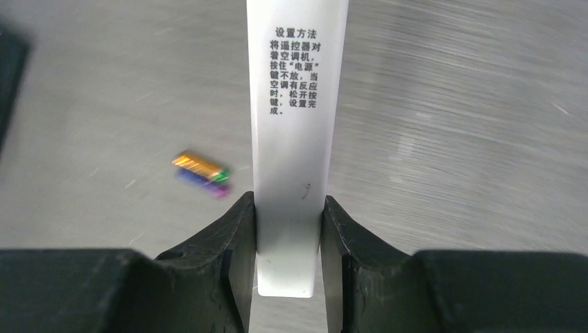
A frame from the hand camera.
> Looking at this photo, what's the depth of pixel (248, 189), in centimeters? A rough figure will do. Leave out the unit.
25
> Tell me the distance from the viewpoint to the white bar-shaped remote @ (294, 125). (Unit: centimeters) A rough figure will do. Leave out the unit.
11
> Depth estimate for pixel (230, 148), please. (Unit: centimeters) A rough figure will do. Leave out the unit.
25
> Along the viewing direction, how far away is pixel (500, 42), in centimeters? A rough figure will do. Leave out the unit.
21
